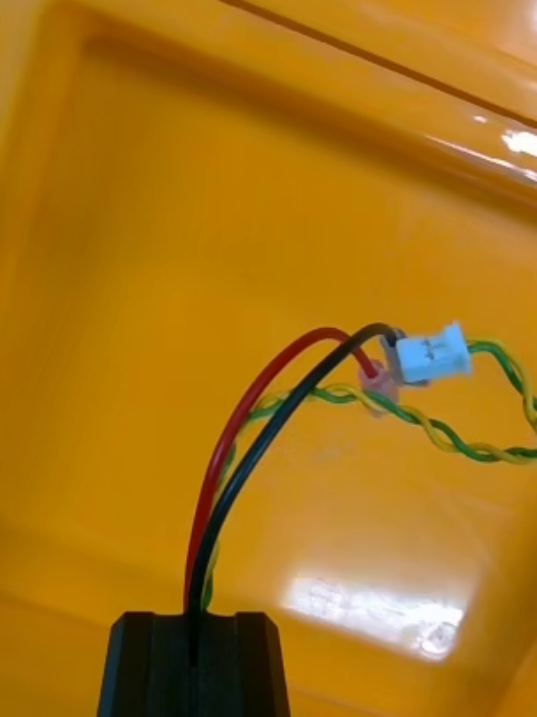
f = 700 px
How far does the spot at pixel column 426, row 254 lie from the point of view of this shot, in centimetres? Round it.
~29 centimetres.

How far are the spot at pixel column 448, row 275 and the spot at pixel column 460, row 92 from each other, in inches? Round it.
~4 inches.

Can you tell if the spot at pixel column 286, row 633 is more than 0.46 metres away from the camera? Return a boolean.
False

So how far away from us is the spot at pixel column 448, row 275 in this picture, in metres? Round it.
~0.30 metres.

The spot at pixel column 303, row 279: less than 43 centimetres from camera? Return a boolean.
True

